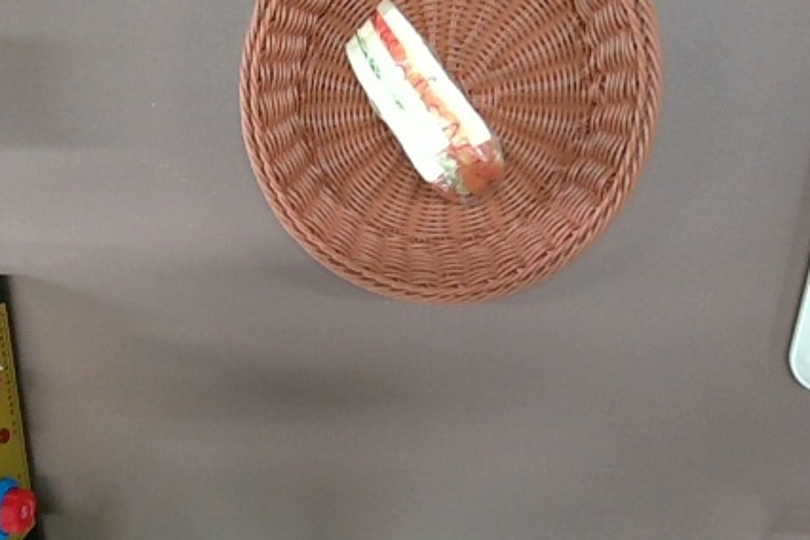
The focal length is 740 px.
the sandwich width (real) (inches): 1.9
